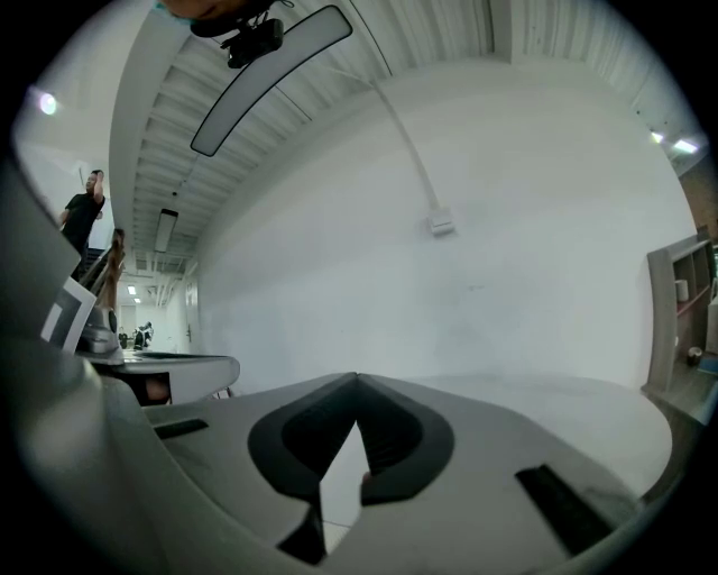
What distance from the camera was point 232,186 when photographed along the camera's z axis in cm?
129.7

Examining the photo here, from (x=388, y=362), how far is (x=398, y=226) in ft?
1.823

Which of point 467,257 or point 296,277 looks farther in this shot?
point 296,277

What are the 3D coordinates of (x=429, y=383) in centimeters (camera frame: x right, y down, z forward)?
(25.1, 34.4, 52.9)

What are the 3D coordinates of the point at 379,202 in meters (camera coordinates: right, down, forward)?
(0.091, -0.366, 0.684)

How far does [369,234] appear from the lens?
70.4 cm

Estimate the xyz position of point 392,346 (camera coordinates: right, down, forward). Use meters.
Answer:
(0.135, 0.240, 0.655)

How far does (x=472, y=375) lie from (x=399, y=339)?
30.5 cm

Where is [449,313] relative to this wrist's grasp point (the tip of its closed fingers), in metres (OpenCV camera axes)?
(0.334, 0.044, 0.457)

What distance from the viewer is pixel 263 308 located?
102.1 centimetres

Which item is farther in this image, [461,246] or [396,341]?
[396,341]

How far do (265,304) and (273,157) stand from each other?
1.140 metres

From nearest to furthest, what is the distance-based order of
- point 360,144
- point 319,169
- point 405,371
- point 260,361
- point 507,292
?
point 507,292 < point 405,371 < point 360,144 < point 319,169 < point 260,361

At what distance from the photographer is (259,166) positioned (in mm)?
1137

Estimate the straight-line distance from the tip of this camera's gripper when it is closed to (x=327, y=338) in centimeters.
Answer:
72.6

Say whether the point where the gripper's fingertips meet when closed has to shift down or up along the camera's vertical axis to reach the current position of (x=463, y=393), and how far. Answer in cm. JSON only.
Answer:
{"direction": "down", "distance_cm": 26.8}

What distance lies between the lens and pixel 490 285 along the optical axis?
1.644 ft

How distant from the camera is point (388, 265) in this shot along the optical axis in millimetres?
667

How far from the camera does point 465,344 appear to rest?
1.741 feet

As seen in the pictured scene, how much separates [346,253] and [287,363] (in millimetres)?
723

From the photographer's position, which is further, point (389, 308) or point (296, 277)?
point (296, 277)

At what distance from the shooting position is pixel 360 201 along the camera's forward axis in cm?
72.5

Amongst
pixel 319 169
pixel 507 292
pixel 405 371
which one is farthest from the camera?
pixel 319 169

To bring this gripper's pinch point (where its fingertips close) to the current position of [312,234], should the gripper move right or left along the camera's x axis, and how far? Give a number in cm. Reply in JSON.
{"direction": "left", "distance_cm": 23.6}

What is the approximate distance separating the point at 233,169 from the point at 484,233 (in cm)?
182.7

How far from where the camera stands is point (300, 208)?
89.5 cm

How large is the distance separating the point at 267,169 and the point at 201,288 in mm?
1688
